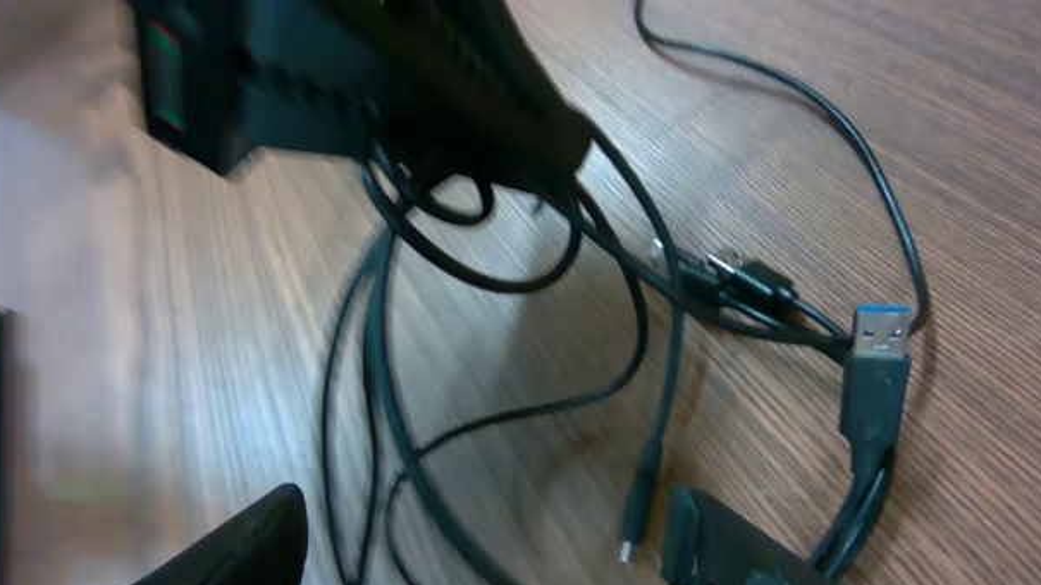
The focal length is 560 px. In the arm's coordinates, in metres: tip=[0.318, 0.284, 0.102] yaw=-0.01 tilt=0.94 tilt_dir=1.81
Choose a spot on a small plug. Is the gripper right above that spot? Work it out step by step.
Small plug: at (642, 491)
Where the gripper would land: (602, 553)
Offset right in the picture ≈ 0.016 m
Offset up in the picture ≈ 0.019 m
Picture right, in the arm's axes = (cos(yaw), sin(yaw)) = (cos(-0.01), sin(-0.01)) = (1.000, -0.010)
Picture up, in the arm's axes = (-sin(yaw), cos(yaw)) = (0.010, 1.000)
Move = offset right × picture right + offset up × picture up = 0.016 × (1.000, -0.010) + 0.019 × (0.010, 1.000) = (0.016, 0.019) m
Target = tip + move = (0.318, 0.284) + (0.016, 0.019) = (0.334, 0.303) m
Length of the move = √(0.016² + 0.019²) = 0.025 m
Lined up (within 0.02 m)? 0.025 ≥ 0.02, so no
